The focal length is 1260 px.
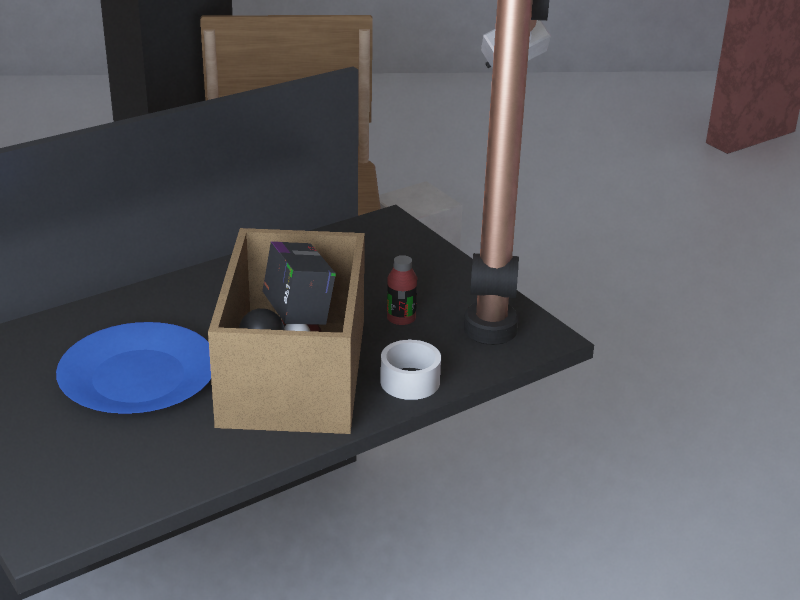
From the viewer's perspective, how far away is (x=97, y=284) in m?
2.328

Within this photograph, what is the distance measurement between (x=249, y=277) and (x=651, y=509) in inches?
49.44

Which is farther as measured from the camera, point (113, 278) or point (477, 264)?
point (113, 278)

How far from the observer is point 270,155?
7.940ft

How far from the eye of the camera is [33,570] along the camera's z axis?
62.80 inches

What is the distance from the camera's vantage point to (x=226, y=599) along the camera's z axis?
8.487ft

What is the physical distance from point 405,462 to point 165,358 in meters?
1.095

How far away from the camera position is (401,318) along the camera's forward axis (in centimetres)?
208.6

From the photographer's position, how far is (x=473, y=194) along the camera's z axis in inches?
163.03

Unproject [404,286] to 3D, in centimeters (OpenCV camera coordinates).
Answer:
(0.7, -2.2, 205.3)

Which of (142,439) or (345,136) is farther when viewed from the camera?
(345,136)

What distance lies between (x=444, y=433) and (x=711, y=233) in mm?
1353

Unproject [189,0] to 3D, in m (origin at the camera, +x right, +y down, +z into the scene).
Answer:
(-0.510, -0.725, 3.040)

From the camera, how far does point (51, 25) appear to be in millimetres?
4806

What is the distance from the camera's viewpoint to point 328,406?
1.819m

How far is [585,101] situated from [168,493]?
3.417 meters

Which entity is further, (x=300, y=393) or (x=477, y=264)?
(x=477, y=264)
